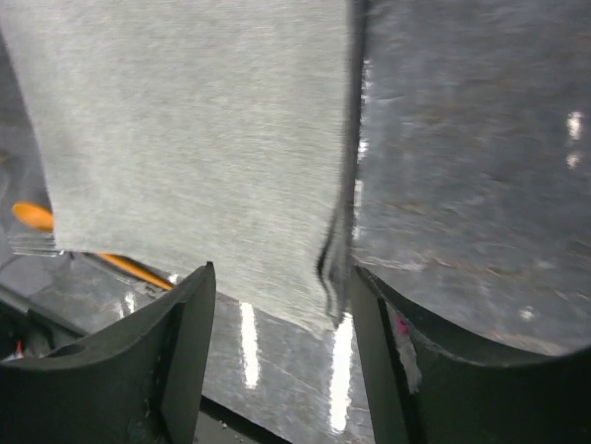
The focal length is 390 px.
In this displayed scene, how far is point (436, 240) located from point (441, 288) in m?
0.03

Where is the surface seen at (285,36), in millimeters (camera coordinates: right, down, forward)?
(-5, -86, 180)

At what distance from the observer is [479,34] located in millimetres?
144

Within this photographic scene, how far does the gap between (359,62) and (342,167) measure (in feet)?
0.16

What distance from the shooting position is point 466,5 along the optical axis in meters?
0.14

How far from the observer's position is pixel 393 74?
0.541ft

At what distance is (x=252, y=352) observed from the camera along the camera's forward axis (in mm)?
281

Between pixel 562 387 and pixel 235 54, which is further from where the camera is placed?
pixel 235 54

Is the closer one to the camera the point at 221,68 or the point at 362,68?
the point at 362,68

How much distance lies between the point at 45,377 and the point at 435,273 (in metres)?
0.17

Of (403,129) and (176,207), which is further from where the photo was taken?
(176,207)

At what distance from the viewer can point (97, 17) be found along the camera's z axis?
235mm

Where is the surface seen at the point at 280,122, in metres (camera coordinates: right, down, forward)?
(-0.008, -0.051, 0.198)

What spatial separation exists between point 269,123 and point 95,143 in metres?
0.16

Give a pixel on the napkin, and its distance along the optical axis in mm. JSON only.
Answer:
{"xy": [191, 131], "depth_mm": 227}

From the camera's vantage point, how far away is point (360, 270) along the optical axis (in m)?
0.14

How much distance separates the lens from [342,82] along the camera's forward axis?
0.574ft

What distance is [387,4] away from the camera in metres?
0.16
